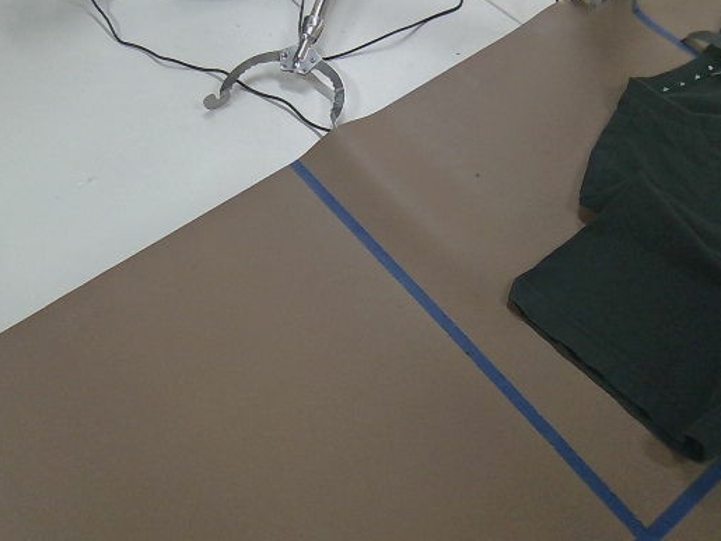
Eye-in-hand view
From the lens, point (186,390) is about four hundred eighty-two millimetres away.
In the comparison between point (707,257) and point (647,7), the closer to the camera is point (707,257).
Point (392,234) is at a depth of five hundred fifty-one millimetres.
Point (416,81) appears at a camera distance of seven hundred ninety-two millimetres.
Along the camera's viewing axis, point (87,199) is six hundred ninety-eight millimetres out.
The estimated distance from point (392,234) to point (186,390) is two hundred nine millimetres.
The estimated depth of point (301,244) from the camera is five hundred forty-six millimetres.
